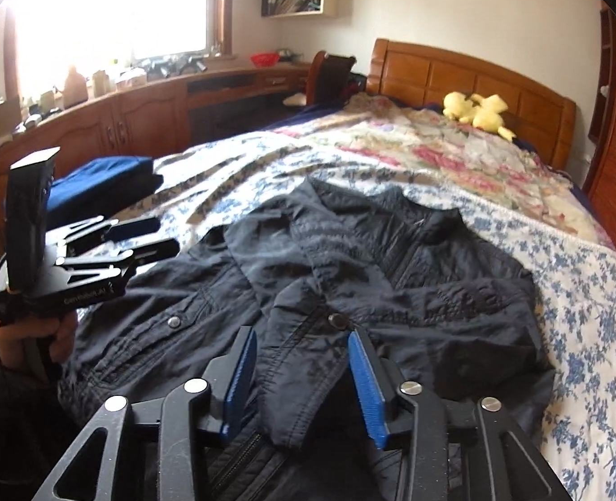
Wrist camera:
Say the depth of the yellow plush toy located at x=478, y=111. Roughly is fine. 48 inches
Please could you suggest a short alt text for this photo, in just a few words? Gripper above a dark jacket in a bedroom
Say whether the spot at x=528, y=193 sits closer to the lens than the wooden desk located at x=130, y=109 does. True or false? True
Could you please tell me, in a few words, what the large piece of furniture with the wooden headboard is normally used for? Sleeping and resting
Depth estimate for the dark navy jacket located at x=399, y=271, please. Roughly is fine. 15 inches
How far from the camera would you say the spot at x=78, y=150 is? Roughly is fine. 30 inches
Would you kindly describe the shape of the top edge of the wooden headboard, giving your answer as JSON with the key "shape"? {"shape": "curved"}
